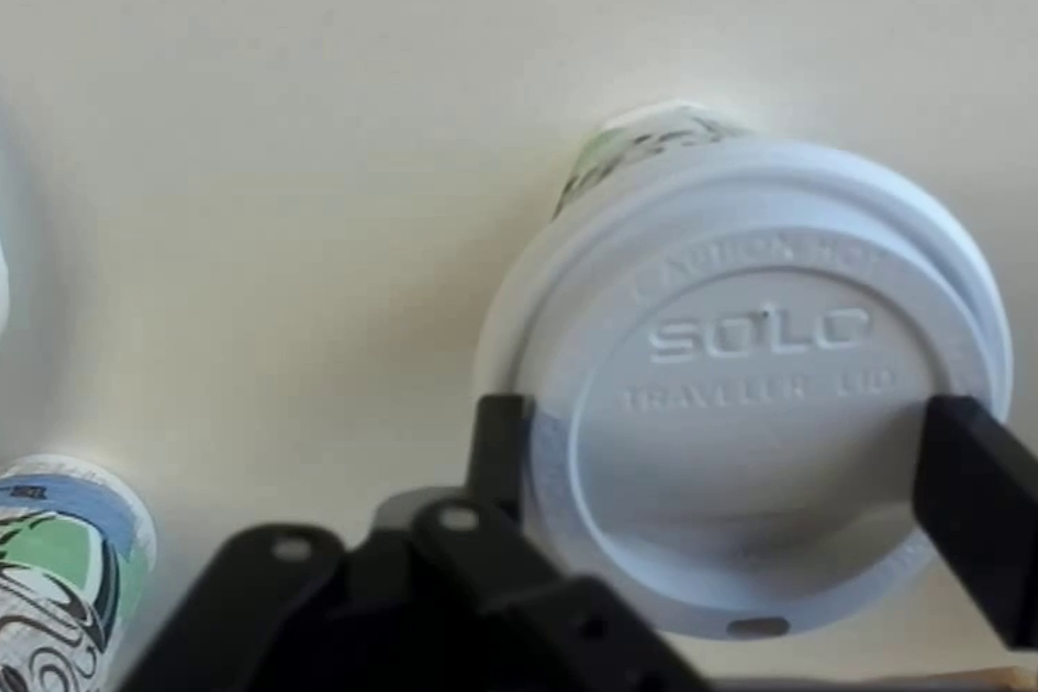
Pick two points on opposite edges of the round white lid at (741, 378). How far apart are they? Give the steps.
Actual size ≈ 7.3 cm
Edge pixels: (522, 253), (912, 477)
Size in pixels = sqrt((912 - 522)^2 + (477 - 253)^2) = 450 px
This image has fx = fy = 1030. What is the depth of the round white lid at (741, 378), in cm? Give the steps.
Depth = focal length * actual size / size in pixels = 1030 * 7.3 / 450 = 16.7 cm
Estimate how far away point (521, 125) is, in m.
0.281
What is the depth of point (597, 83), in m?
0.276
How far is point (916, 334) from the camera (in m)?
0.155
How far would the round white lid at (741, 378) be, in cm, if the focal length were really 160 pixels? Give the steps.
Depth = focal length * actual size / size in pixels = 160 * 7.3 / 450 = 2.6 cm
